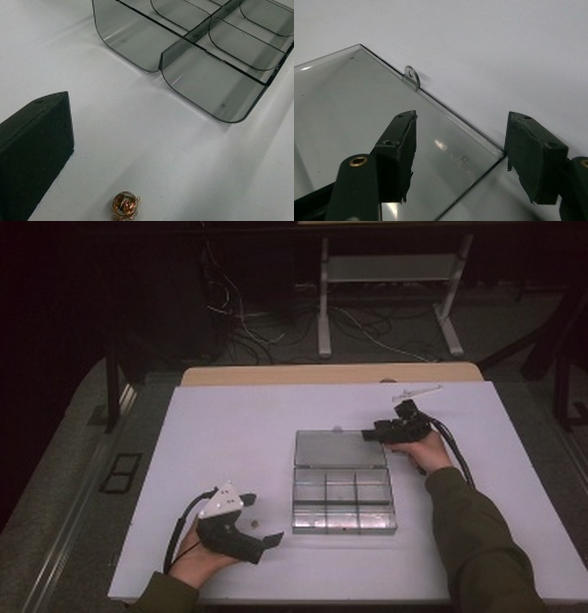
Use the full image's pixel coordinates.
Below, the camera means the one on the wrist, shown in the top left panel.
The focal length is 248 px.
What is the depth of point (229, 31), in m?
0.18
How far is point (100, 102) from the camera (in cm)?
15.6
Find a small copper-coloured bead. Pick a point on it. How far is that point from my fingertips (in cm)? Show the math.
Where the fingertips would meet: pixel (190, 100), depth ≈ 11.4 cm
Small copper-coloured bead: pixel (124, 204), depth ≈ 11.5 cm
Ahead = object depth - fingertip depth = 11.5 - 11.4 = 0.1 cm
Right of the fingertips ≈ -3.1 cm
Down from the fingertips ≈ 4.9 cm
Straight-line distance = √(ahead² + right² + down²) = √(0.1² + (-3.1)² + 4.9²) = 5.8 cm
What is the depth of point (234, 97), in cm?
13.6
